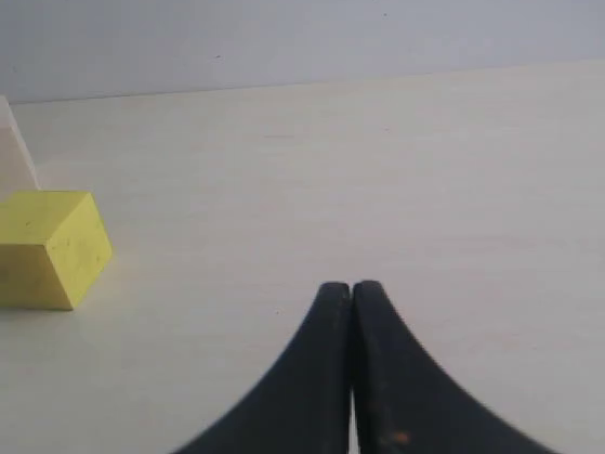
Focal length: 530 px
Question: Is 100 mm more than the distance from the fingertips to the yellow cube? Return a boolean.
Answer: false

